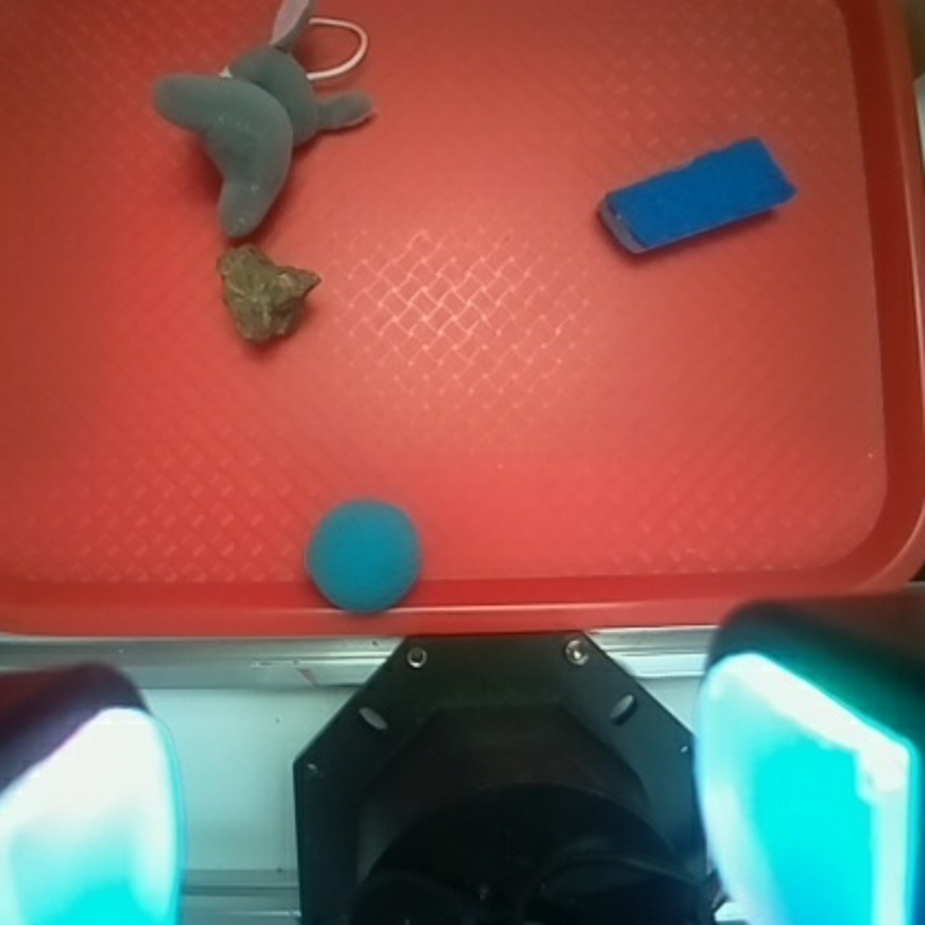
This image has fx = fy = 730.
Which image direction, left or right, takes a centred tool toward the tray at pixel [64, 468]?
Left.
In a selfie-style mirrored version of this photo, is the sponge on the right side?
No.
